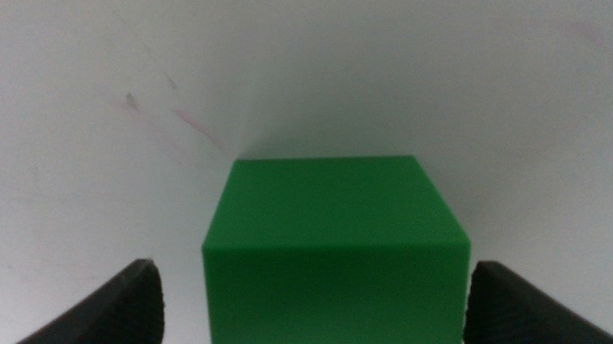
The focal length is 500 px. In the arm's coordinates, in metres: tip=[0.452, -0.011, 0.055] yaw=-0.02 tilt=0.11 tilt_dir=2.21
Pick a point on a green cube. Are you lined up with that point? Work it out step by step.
Green cube: at (337, 244)
Spot straight below the gripper: (316, 295)
Offset right in the picture ≈ 0.004 m
Offset up in the picture ≈ 0.019 m
Picture right, in the arm's axes = (cos(yaw), sin(yaw)) = (cos(-0.02), sin(-0.02)) = (1.000, -0.020)
Picture up, in the arm's axes = (-sin(yaw), cos(yaw)) = (0.020, 1.000)
Move = offset right × picture right + offset up × picture up = 0.004 × (1.000, -0.020) + 0.019 × (0.020, 1.000) = (0.004, 0.019) m
Goal = tip + move = (0.452, -0.011) + (0.004, 0.019) = (0.456, 0.008) m
Distance to move = √(0.004² + 0.019²) = 0.019 m
Lined up (within 0.02 m)? 0.019 < 0.02, so yes
